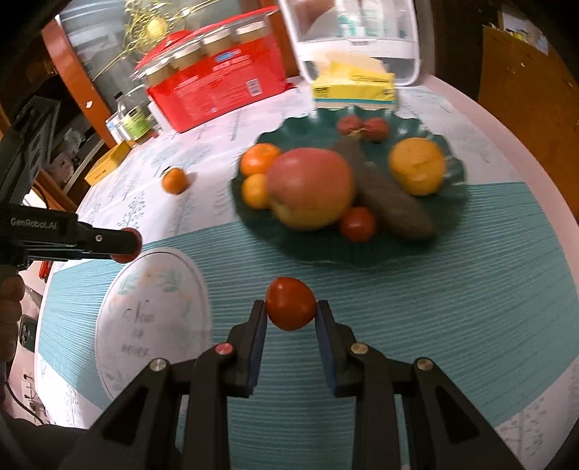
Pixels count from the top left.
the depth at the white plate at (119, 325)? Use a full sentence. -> Measured from the camera, the white plate at (119, 325) is 19.2 centimetres away.
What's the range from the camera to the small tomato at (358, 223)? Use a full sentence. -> In camera coordinates, the small tomato at (358, 223) has a depth of 15.4 centimetres.
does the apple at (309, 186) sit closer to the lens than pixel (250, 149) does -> yep
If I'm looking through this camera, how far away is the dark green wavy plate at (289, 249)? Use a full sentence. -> The dark green wavy plate at (289, 249) has a depth from the camera of 15.7 centimetres.
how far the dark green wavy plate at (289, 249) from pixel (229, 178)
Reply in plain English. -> Straight-line distance, the dark green wavy plate at (289, 249) to pixel (229, 178): 16.1 centimetres.
